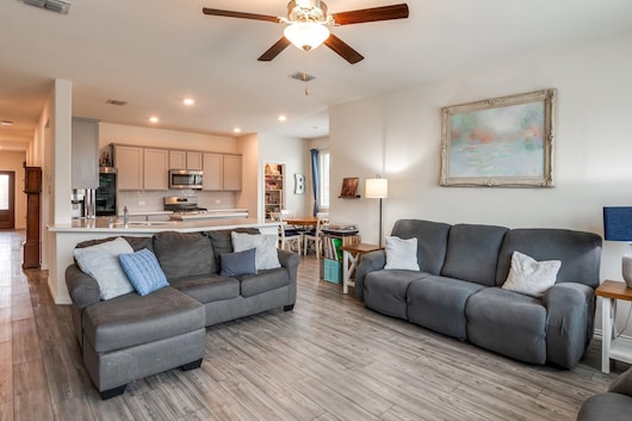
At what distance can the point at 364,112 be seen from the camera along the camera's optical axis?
534cm

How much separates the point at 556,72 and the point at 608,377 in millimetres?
2762

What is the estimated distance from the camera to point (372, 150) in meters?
5.25

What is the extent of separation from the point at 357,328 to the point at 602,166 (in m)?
2.77

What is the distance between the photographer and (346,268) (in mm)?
4784

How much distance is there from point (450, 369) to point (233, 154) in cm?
720

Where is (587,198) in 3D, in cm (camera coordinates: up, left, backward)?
(12, -258, -331)

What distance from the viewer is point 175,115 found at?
6539mm

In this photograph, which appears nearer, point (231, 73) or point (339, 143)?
point (231, 73)

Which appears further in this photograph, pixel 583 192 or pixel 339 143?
pixel 339 143

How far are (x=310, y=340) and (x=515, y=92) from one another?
332cm

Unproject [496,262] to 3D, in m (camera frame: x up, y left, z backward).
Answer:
(-0.54, -1.86, -3.60)

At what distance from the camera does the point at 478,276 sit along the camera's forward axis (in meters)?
3.66

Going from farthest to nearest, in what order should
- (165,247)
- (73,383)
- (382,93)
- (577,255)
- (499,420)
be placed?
(382,93), (165,247), (577,255), (73,383), (499,420)

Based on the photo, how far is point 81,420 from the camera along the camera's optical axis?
84.7 inches

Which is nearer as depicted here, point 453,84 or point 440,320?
point 440,320

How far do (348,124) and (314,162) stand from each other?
3.42 metres

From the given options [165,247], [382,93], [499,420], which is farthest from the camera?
[382,93]

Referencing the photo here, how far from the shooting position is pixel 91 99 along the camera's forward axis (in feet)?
17.8

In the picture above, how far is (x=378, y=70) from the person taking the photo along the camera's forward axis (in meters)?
4.10

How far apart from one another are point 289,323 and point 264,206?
495 centimetres

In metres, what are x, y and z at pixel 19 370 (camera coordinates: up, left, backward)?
(-1.20, 2.23, -2.75)

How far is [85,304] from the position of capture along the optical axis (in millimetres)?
2713
